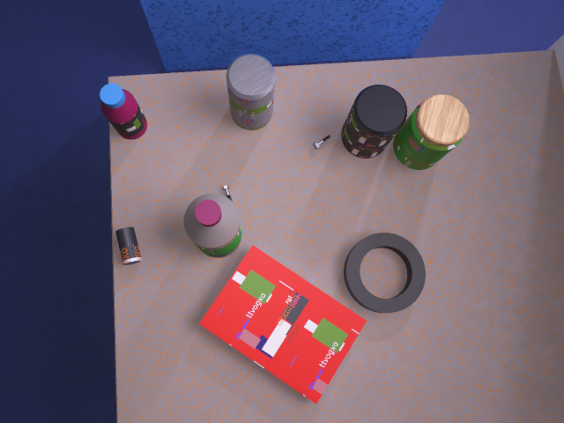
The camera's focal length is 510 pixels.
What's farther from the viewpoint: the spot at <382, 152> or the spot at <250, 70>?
spot at <382, 152>
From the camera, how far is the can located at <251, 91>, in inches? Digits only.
26.2
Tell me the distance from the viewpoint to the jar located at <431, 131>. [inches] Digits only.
26.3
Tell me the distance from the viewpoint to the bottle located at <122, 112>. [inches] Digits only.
27.0
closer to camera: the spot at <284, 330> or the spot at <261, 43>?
spot at <284, 330>
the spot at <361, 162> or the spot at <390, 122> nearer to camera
spot at <390, 122>
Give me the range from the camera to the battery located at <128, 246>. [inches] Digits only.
28.0
